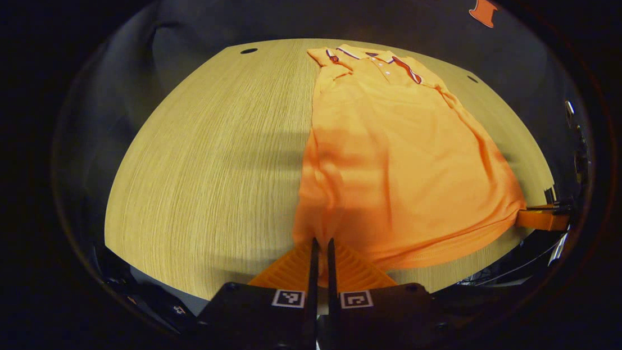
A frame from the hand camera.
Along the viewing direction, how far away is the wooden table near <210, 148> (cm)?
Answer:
About 20.3 centimeters.
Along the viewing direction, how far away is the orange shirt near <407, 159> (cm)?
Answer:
About 18.7 centimeters.
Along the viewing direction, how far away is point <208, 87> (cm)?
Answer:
About 28.6 centimeters.
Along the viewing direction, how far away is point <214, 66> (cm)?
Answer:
About 35.3 centimeters.
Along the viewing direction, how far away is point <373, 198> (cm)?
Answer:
About 16.5 centimeters.
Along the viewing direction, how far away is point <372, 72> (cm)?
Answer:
About 29.3 centimeters.
